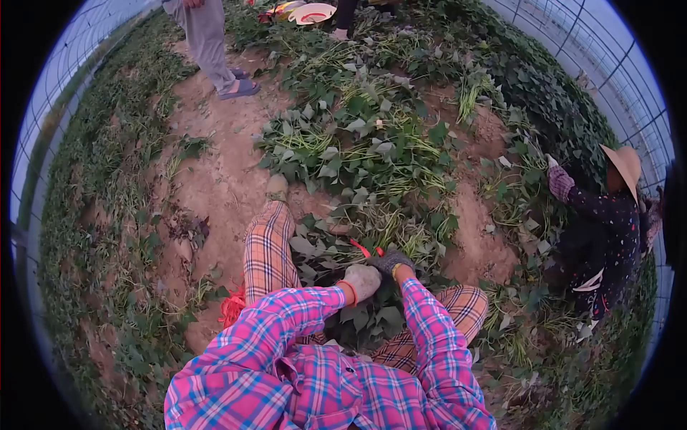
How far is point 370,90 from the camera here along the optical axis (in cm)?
76.9

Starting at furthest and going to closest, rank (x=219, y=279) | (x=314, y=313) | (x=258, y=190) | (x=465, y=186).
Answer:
(x=258, y=190)
(x=465, y=186)
(x=219, y=279)
(x=314, y=313)

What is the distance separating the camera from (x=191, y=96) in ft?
3.507

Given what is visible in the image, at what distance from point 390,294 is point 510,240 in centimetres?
62.1

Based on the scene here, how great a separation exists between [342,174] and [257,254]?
2.001ft

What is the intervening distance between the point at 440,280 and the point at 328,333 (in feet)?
1.488

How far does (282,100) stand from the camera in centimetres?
110.1

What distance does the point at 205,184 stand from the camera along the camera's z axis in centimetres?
86.2

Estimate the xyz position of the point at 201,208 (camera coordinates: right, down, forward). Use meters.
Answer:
(-0.622, -0.030, 0.794)

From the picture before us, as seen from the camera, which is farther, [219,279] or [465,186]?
[465,186]

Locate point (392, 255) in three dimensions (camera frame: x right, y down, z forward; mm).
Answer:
(115, 102, 541)

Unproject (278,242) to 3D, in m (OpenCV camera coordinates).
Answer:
(-0.135, 0.054, 0.421)

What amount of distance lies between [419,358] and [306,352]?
18.8 cm

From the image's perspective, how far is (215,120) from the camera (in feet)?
3.262

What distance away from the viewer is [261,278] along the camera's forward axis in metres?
0.386

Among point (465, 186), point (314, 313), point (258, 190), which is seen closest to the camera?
point (314, 313)

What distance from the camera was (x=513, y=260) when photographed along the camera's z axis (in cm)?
68.8

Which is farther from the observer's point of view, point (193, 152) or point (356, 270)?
point (193, 152)

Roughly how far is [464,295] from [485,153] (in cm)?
83.7

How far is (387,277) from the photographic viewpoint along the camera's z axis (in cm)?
55.6

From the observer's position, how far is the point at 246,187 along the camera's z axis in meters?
0.861

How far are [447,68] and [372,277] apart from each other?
1.071 metres
